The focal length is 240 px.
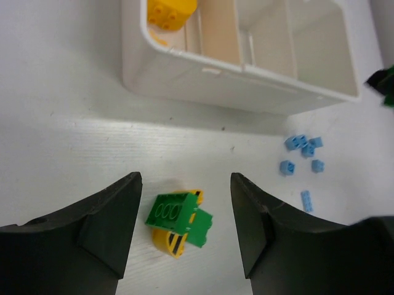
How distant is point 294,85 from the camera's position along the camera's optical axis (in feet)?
0.739

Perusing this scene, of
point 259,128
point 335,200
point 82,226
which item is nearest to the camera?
point 82,226

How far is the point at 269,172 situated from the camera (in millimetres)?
323

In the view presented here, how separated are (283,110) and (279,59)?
69 millimetres

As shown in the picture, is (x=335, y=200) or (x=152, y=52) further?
(x=335, y=200)

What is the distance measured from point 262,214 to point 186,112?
0.199m

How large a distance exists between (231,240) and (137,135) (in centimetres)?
15.6

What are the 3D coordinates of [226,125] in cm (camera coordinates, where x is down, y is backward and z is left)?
(-3.2, -29.6, -3.4)

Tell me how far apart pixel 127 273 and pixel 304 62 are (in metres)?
0.355

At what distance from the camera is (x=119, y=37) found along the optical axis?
0.788ft

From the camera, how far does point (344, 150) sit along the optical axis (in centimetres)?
44.1

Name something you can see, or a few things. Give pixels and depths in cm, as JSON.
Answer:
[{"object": "tray", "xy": [246, 68], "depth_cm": 19.3}]

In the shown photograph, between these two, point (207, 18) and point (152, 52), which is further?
point (207, 18)

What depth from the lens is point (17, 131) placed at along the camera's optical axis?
0.181m

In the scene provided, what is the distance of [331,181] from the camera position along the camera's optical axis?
40.1cm

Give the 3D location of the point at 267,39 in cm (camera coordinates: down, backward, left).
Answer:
(-14.5, -31.1, -9.1)

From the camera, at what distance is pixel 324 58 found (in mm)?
331

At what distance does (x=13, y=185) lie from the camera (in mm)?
175
